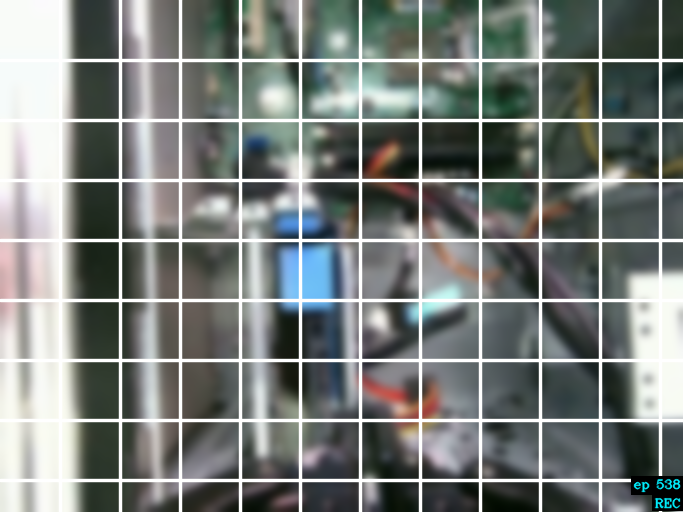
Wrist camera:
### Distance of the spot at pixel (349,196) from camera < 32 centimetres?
yes

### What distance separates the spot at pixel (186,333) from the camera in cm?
26.3 centimetres

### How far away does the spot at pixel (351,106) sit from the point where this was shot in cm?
31.9 centimetres

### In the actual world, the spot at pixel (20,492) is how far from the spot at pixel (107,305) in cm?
28.4 centimetres

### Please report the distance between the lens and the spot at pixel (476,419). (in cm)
29.3 centimetres

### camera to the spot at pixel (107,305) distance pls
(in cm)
15.6 centimetres

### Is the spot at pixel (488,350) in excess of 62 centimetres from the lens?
no

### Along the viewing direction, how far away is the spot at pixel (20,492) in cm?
32.2 centimetres

